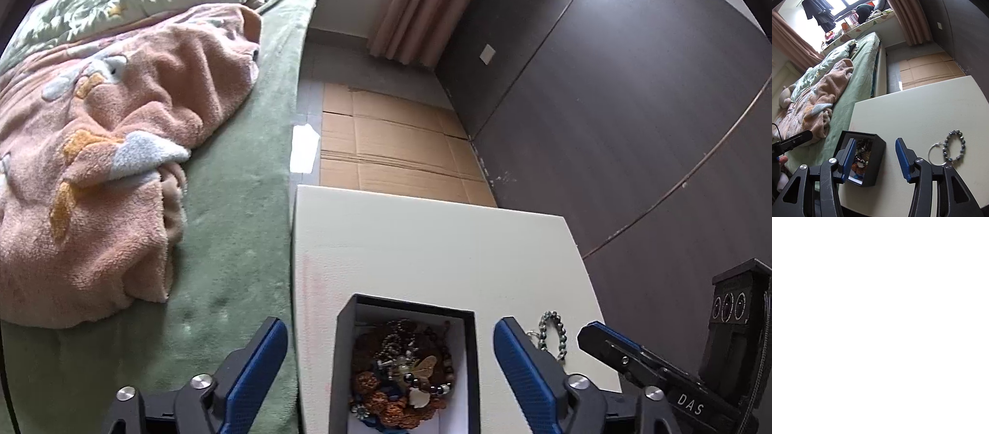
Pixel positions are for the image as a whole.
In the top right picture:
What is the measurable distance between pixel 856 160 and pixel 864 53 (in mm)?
751

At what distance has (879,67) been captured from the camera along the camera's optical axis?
2.841 feet

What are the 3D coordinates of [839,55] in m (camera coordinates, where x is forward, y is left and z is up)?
(0.714, 0.325, 0.434)

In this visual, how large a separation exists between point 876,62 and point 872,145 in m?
0.872

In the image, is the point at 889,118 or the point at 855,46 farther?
the point at 855,46

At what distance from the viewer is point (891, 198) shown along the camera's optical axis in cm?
15.5

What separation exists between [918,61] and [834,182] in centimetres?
131.6

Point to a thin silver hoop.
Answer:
[936,154]

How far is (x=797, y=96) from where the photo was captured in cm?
96.1

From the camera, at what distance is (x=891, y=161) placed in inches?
8.36

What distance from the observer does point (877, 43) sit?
40.71 inches

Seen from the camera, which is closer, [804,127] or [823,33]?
[804,127]

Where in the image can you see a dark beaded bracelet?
[954, 146]

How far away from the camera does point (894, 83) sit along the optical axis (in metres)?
1.056

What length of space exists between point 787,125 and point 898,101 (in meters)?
1.041

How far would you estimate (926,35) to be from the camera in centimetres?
115.8

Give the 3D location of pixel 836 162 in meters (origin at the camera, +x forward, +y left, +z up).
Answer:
(0.070, 0.036, -0.044)

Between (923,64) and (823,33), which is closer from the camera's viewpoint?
(923,64)

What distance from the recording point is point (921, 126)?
0.230 meters
